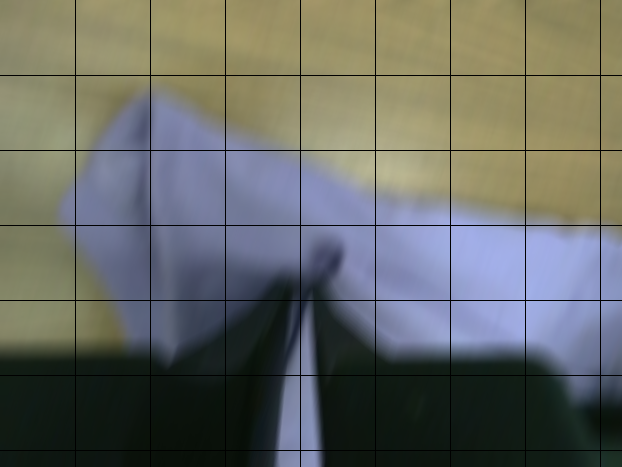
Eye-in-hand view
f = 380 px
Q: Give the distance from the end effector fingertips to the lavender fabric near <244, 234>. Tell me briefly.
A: Close to 1.1 inches.
